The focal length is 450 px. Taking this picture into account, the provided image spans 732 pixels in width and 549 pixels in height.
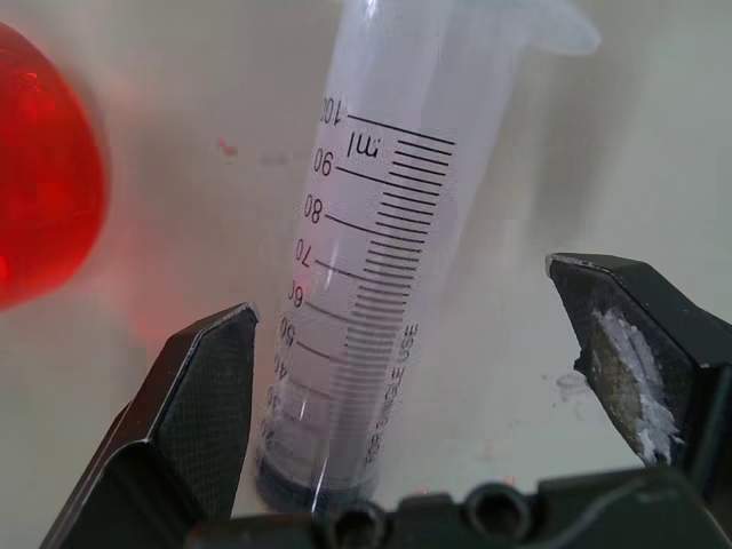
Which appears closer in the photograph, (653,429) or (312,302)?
(653,429)

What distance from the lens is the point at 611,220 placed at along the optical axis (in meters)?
0.10

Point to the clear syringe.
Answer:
(378,262)

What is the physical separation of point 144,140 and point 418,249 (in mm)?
75

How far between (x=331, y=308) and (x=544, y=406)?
2.53 inches

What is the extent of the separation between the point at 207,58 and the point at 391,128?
5.4 centimetres

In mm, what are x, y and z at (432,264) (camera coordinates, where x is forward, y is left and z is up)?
(86, -14, 2)

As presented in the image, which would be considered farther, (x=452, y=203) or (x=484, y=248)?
(x=484, y=248)

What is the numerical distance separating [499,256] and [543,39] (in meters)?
0.05

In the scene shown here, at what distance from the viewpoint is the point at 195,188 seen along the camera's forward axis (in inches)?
4.44

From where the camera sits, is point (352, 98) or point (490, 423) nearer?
point (352, 98)

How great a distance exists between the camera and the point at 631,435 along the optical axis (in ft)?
0.24

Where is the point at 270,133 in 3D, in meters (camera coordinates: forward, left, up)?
(0.106, 0.021, 0.033)

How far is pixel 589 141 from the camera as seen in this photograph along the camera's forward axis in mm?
101

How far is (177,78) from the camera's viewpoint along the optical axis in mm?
106

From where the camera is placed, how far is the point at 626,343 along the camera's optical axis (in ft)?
0.24

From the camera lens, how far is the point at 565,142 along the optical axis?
102mm

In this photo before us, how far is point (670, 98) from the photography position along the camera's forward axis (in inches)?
3.80
